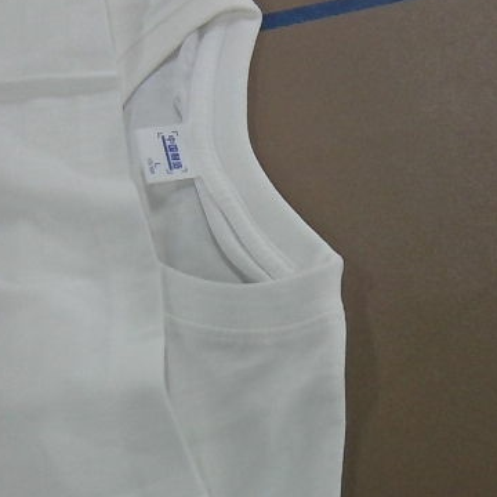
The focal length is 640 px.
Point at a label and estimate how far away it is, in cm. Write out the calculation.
Position in the image: (160, 144)
Edge pixels: (140, 157), (187, 149)
Apparent span = sqrt((187 - 140)^2 + (157 - 149)^2) = 48 px
True span: about 2.4 cm
Depth = focal length * true span / apparent span = 640 * 2.4 / 48 = 32.0 cm
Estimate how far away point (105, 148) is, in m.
0.313
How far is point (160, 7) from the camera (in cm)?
34.0
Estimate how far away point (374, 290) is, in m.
0.271
